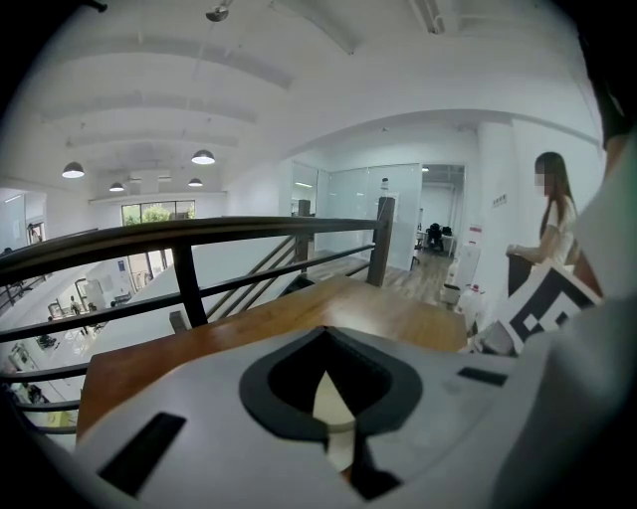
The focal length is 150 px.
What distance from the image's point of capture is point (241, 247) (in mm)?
1817

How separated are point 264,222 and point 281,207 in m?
2.822

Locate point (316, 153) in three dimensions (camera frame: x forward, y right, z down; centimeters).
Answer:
(350.6, -13.3, -262.5)

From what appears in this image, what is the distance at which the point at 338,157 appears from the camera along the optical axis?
3618 millimetres

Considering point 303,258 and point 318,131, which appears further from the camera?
point 303,258

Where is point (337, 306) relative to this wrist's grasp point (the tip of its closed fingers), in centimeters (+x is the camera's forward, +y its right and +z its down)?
(38.8, 5.0, 13.1)

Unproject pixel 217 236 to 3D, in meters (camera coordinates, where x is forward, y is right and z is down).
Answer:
(0.411, -0.321, -0.054)

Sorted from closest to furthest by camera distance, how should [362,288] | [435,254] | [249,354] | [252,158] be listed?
[249,354] < [362,288] < [252,158] < [435,254]

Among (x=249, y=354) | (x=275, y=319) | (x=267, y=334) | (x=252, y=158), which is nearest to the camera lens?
(x=249, y=354)

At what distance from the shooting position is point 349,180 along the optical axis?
3.695 m

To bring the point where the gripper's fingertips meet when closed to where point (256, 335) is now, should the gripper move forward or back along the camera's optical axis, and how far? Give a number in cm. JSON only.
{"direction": "forward", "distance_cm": 23.3}

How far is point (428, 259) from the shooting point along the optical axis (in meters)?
4.017

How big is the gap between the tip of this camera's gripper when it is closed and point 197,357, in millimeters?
367

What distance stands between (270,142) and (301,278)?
284.5 cm

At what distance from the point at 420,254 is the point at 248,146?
6197mm

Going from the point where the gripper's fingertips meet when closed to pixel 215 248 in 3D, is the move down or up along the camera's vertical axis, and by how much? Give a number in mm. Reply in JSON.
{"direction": "up", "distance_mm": 118}

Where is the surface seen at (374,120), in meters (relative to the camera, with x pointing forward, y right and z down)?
(1.347, 0.621, -1.544)

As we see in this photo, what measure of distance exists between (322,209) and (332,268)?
6.327ft

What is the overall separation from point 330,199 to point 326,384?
4.361 m

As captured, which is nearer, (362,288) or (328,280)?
(362,288)

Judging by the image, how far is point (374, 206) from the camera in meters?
3.435

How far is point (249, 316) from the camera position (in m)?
0.411

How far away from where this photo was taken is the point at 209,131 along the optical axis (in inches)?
104.47

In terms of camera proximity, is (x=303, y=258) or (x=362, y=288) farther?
(x=303, y=258)

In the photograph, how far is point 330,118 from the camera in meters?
1.669

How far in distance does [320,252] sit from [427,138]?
3.662 meters

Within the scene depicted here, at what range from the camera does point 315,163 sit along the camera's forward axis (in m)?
3.574
